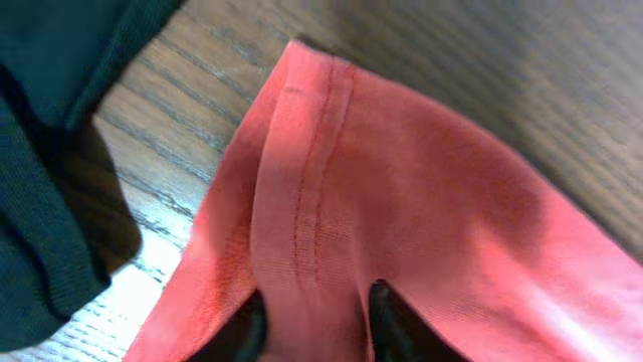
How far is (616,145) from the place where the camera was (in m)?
0.127

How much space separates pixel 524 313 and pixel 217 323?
0.358 feet

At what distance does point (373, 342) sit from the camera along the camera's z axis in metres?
0.086

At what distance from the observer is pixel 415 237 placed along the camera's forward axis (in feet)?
0.366

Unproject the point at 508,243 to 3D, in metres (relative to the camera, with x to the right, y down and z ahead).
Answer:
(0.066, 0.022, 0.116)

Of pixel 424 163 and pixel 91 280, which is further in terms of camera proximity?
pixel 424 163

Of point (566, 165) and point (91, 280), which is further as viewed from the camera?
point (566, 165)

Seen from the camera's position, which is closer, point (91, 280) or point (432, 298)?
point (91, 280)

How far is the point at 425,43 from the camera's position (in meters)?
0.110

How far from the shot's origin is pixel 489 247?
115 mm

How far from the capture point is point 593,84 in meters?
0.122

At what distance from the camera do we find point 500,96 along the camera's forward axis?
0.382 ft

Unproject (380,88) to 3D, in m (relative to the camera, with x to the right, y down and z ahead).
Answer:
(0.018, -0.030, 0.105)

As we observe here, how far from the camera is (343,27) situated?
0.105 metres

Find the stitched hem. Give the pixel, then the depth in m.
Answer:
(306, 202), 0.103 m

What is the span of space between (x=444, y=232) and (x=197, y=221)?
0.270 feet

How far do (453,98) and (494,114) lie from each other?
0.017m

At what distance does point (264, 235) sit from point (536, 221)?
9.6 centimetres
